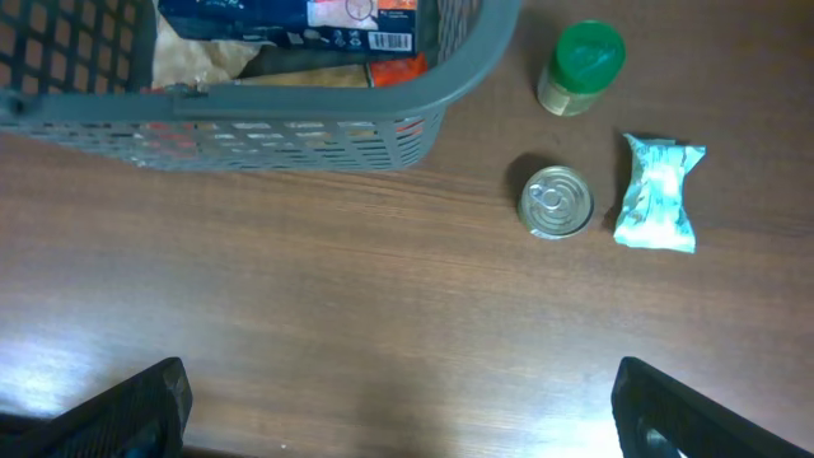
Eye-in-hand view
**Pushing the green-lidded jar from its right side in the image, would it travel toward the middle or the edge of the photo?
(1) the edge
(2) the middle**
2

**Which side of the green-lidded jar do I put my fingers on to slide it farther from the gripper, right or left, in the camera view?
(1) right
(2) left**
2

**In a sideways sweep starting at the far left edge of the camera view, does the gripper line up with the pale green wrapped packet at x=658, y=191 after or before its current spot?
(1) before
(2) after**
2

